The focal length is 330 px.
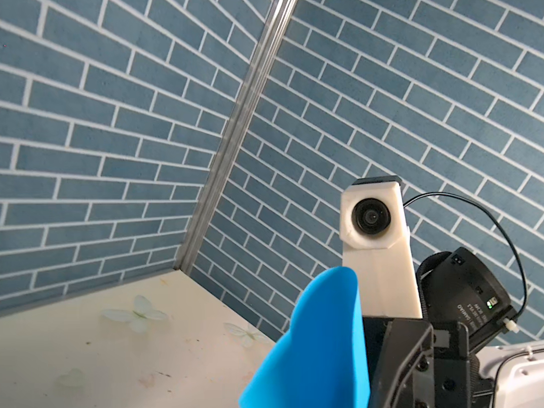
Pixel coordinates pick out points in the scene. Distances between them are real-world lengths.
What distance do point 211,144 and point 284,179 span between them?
0.595 ft

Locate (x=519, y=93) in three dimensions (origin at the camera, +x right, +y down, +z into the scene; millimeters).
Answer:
(450, -187, 576)

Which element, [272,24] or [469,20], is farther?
[272,24]

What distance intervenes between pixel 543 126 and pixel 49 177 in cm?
81.6

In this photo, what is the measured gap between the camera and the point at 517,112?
0.577 meters

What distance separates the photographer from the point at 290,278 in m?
0.792

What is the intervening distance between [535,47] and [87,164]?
78.0 centimetres

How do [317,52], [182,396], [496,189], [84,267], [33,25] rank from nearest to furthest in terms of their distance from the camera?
[33,25]
[182,396]
[496,189]
[84,267]
[317,52]

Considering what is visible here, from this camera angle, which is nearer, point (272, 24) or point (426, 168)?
point (426, 168)

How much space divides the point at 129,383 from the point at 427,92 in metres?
0.713

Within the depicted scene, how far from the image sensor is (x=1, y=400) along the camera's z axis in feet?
1.431

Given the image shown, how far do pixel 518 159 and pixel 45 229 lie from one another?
2.691 ft

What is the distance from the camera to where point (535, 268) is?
1.826ft

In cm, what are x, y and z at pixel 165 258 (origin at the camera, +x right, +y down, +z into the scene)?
(-25.8, 13.3, 87.0)

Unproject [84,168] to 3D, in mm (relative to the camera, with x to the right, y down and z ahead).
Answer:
(-290, -47, 595)

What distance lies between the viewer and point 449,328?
0.215m

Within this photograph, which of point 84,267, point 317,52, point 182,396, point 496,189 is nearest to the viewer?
point 182,396

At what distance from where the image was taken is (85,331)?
1.912ft

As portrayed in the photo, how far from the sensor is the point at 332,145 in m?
0.742

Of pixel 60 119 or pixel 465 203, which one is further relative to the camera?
pixel 465 203

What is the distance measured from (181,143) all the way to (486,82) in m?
0.604

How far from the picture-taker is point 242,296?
0.852 metres

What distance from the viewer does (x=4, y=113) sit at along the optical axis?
0.482 meters
